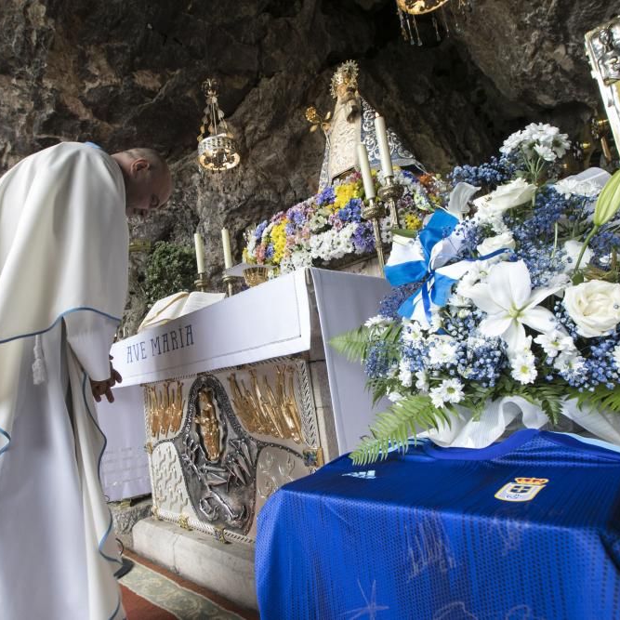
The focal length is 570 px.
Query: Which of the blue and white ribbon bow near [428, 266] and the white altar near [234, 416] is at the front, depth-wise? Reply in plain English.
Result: When the blue and white ribbon bow near [428, 266] and the white altar near [234, 416] are compared by distance to the camera, the closer is the blue and white ribbon bow.
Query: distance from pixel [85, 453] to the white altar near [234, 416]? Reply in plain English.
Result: The 3D distance between pixel [85, 453] and the white altar near [234, 416] comes to 0.64 m.
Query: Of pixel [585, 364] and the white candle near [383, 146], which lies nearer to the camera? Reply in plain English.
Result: In this photo, of pixel [585, 364] and the white candle near [383, 146], the one closer to the camera is pixel [585, 364].
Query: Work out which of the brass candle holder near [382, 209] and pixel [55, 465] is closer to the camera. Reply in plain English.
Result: Weighing the brass candle holder near [382, 209] against pixel [55, 465] for camera distance, the nearer is pixel [55, 465].
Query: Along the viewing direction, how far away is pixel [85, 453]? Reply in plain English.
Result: From the lens, pixel [85, 453] is about 1.48 m away.
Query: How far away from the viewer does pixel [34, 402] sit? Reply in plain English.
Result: The depth of pixel [34, 402] is 1.49 m.
